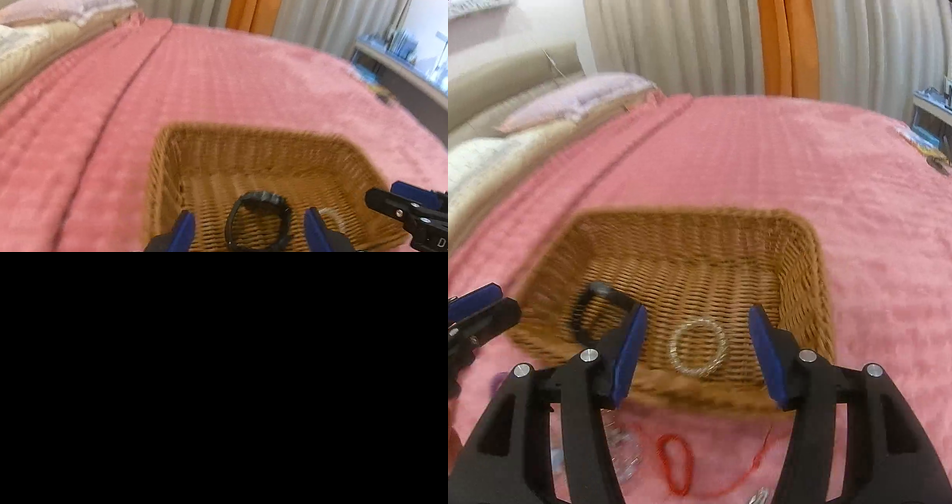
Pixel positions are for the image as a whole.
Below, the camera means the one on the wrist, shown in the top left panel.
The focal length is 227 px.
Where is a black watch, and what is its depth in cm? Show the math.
Position in the image: (258, 231)
Endpoints: (225, 226), (290, 226)
Apparent size = 290 - 225 = 65 px
Physical size ≈ 6.3 cm
Depth = focal length · physical size / apparent size = 227 · 6.3 / 65 = 22.0 cm
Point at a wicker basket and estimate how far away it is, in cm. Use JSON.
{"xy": [214, 149], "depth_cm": 28.0}
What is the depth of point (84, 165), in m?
0.234
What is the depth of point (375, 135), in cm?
51.3
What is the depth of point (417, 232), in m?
0.110
